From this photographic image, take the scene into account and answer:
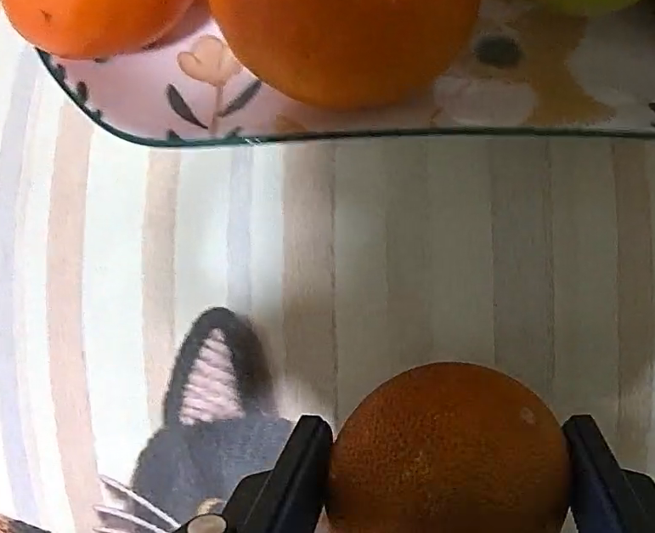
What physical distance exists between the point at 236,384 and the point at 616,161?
12.8 cm

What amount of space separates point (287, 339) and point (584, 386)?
0.085m

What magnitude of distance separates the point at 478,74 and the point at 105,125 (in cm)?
9.8

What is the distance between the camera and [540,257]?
0.443 feet

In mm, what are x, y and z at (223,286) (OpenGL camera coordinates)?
(-30, -6, -145)

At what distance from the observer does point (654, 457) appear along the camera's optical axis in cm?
12.7

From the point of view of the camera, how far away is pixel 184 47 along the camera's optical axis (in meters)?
0.142

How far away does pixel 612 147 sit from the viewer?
0.134m

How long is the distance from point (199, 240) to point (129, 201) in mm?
27

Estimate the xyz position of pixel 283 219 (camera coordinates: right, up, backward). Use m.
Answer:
(-0.012, 0.013, -0.144)

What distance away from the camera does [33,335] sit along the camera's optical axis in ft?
0.503

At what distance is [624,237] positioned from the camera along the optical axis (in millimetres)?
132

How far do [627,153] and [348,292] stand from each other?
0.092 m

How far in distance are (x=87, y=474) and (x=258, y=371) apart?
72 mm

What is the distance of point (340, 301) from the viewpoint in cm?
14.1

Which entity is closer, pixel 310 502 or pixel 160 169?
pixel 310 502

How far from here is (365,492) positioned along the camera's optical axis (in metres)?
0.088

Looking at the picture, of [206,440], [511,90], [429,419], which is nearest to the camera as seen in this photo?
[429,419]

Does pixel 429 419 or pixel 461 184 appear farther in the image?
pixel 461 184

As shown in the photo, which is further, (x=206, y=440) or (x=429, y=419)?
(x=206, y=440)

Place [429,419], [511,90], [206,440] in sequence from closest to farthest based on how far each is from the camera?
[429,419]
[511,90]
[206,440]

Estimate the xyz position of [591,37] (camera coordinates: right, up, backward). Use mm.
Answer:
(74, 69, -128)

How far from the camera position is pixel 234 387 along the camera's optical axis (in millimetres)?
143
